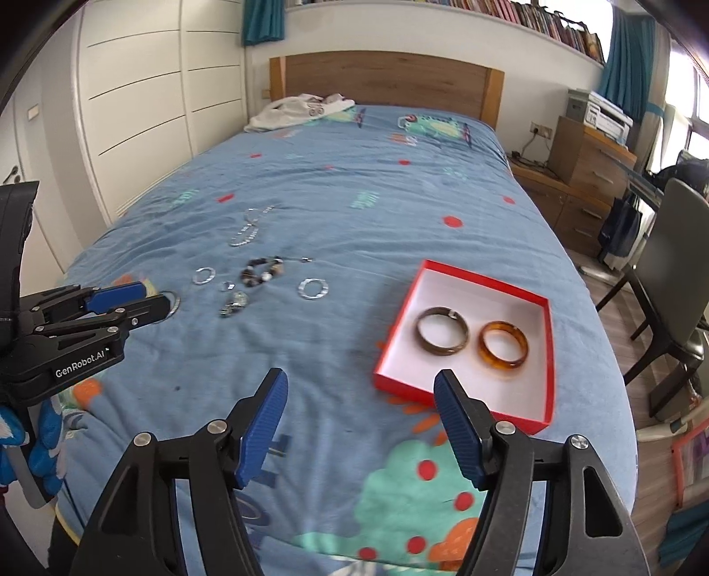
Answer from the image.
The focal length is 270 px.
range point (292, 415) to point (270, 345) (inches): 3.8
viewer distance to the bed at (377, 200) (inches): 23.6
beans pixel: No beans visible
red box in view: YES
